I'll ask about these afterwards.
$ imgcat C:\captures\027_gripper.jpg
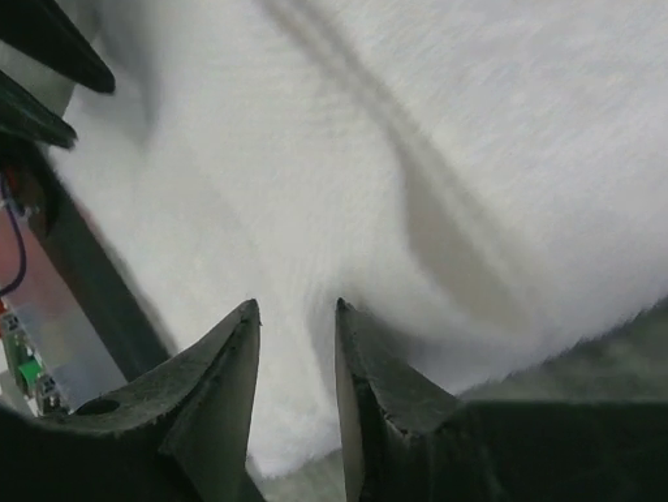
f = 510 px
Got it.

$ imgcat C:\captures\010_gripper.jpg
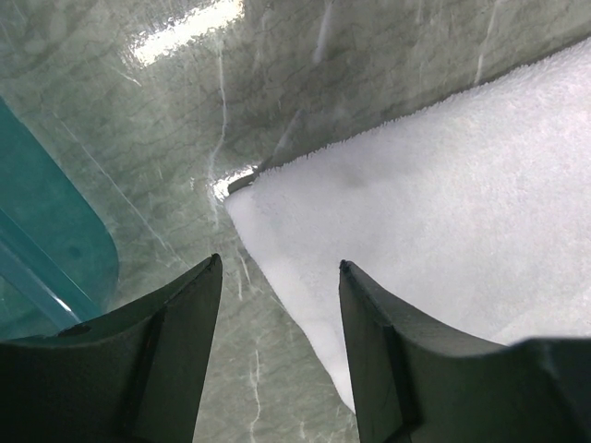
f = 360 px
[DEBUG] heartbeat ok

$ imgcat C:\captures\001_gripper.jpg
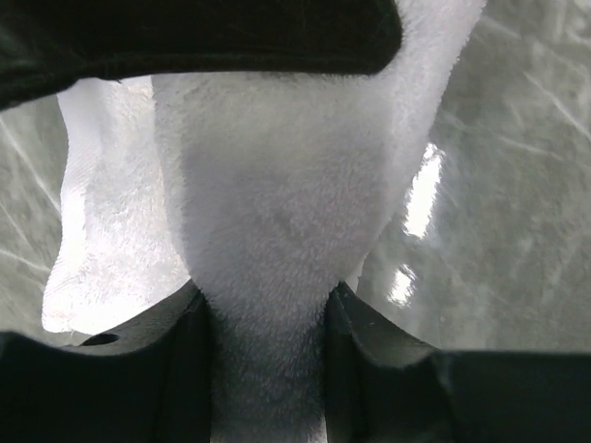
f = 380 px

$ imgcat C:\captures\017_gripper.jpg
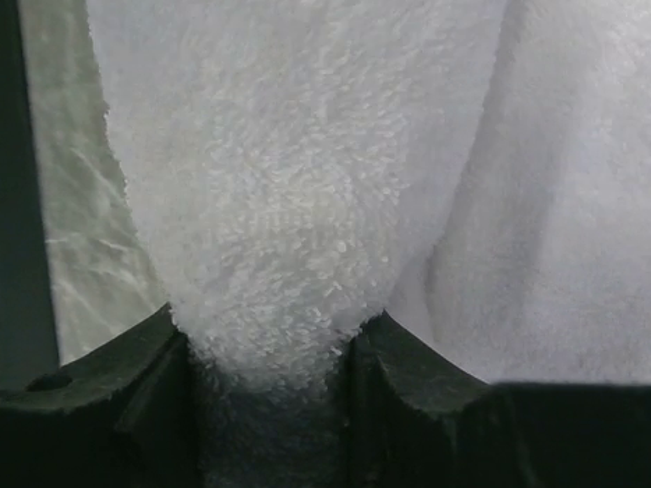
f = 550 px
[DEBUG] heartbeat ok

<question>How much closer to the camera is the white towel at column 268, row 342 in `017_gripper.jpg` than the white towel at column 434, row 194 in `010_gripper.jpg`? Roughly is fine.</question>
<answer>0.10 m</answer>
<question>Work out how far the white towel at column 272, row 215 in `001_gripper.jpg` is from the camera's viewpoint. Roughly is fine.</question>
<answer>0.10 m</answer>
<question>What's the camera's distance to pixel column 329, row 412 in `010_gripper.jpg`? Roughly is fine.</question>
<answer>0.31 m</answer>
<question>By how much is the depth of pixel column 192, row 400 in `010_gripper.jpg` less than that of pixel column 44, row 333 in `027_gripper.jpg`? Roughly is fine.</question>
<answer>0.56 m</answer>
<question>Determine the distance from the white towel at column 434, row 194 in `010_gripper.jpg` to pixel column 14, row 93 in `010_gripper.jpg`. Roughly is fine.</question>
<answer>0.22 m</answer>
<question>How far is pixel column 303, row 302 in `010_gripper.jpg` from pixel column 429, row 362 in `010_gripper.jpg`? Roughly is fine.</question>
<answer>0.18 m</answer>
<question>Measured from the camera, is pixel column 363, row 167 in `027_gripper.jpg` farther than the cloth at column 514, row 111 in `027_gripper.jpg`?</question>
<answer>yes</answer>
